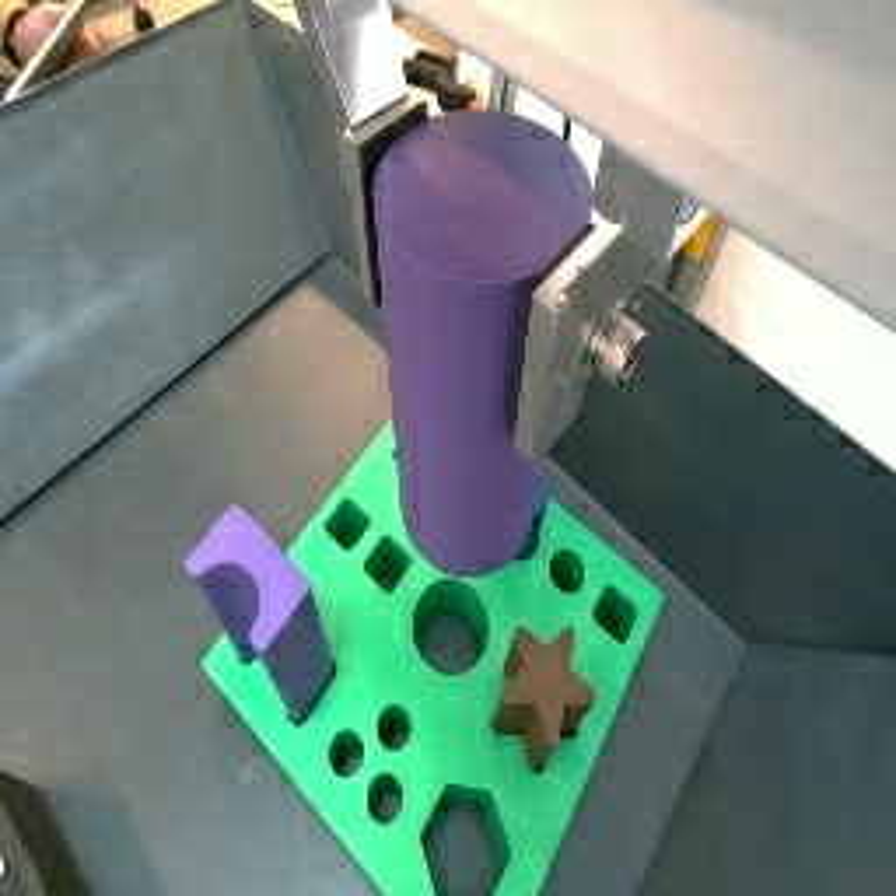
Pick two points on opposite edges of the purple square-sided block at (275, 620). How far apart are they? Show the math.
True span ≈ 11.1 cm
Opposite edges: (206, 536), (326, 682)
Span in the image = √((326 − 206)² + (682 − 536)²) = 189 px
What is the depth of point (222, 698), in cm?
40.0
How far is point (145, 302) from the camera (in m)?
0.506
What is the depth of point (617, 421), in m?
0.435
